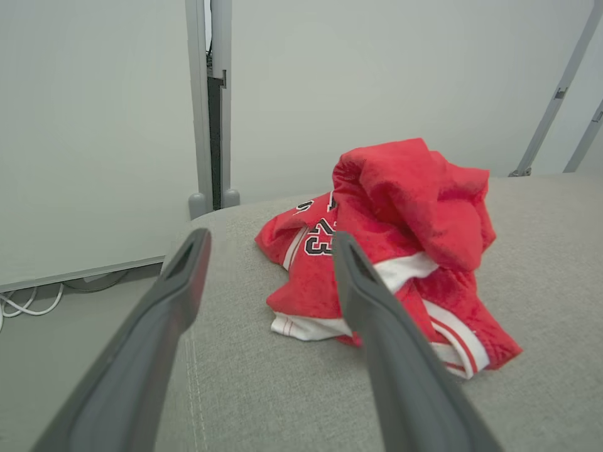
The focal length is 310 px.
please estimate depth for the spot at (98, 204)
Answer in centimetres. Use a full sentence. Measured from the camera, the spot at (98, 204) is 58.5 centimetres away.
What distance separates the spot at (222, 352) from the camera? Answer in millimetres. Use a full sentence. Measured from the camera, the spot at (222, 352) is 243 millimetres away.
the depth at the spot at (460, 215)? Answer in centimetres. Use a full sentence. The depth of the spot at (460, 215) is 22.9 centimetres.
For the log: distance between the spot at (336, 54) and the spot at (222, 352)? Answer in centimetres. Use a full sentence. Measured point to point, the spot at (336, 54) and the spot at (222, 352) are 61.2 centimetres apart.
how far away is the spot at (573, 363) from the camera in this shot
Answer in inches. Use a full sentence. Along the camera's viewing axis, the spot at (573, 363) is 10.0 inches out.
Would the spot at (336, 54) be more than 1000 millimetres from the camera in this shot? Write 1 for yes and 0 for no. 0
